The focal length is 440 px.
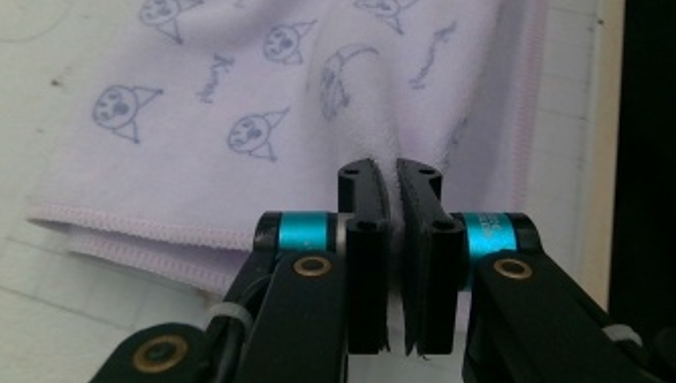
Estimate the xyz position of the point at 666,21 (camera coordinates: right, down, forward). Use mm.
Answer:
(252, -130, 327)

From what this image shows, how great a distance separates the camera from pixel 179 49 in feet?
0.663

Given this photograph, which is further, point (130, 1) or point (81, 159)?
point (130, 1)

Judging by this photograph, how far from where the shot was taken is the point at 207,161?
0.183m

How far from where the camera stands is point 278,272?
2.85 inches

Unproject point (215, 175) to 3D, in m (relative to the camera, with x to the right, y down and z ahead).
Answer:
(-0.050, -0.007, 0.180)

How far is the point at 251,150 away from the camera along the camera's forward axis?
0.183 meters

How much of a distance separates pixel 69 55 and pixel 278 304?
0.225 meters

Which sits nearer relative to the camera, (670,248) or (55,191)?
(55,191)

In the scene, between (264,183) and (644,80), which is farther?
(644,80)

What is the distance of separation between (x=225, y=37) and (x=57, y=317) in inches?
5.57

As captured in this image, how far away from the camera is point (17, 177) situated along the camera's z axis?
20.7 centimetres

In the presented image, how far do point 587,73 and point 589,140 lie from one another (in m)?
0.035

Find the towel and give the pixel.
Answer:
[318, 55]

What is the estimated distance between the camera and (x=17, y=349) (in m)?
0.182

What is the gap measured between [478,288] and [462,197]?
11.0 centimetres

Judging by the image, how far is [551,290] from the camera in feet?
0.221

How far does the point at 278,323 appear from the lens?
0.200 ft
